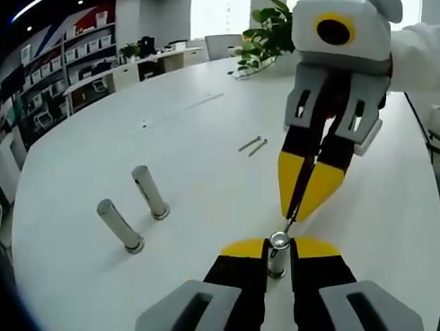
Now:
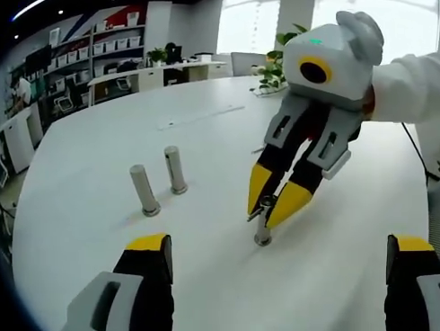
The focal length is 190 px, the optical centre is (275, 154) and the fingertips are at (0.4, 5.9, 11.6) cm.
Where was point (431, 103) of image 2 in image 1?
out of view
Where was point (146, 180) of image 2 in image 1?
[116, 214]
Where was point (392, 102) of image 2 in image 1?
[409, 70]
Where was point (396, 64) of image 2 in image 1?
[408, 31]
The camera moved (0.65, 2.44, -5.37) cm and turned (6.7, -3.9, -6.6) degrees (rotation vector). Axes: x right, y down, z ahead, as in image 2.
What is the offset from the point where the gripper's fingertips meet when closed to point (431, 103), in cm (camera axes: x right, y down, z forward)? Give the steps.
Match in image 1: out of view, so can't triangulate
Depth by eye ≈ 18.3 cm
Right of the camera ≈ 20.8 cm
Down from the camera ≈ -6.7 cm
Offset = (right, down, depth) - fingertips = (20.8, -6.7, 18.3) - (0.4, 5.9, 11.6) = (20.4, -12.6, 6.7) cm
Between the fingers? no
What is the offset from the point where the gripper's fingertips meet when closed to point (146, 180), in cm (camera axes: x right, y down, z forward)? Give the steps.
Match in image 1: (116, 214)
Lens distortion: too large to triangulate
Depth by eye ≈ 17.9 cm
Right of the camera ≈ -14.8 cm
Down from the camera ≈ 3.0 cm
Offset = (right, down, depth) - fingertips = (-14.8, 3.0, 17.9) - (0.4, 5.9, 11.6) = (-15.2, -2.9, 6.3) cm
Between the fingers? no
